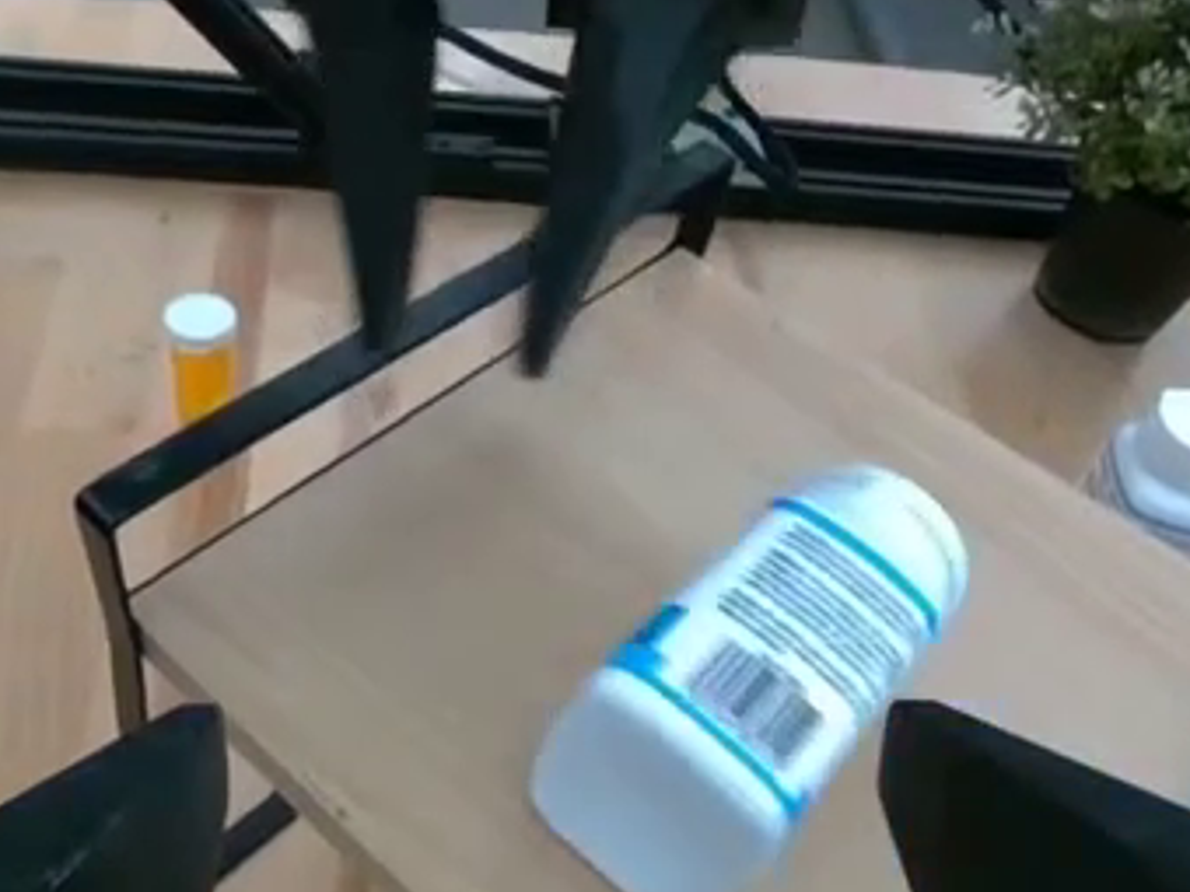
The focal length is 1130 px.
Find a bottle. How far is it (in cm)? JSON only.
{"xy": [698, 743], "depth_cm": 16.9}
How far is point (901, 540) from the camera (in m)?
0.194
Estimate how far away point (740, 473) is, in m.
0.269
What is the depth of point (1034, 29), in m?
0.495
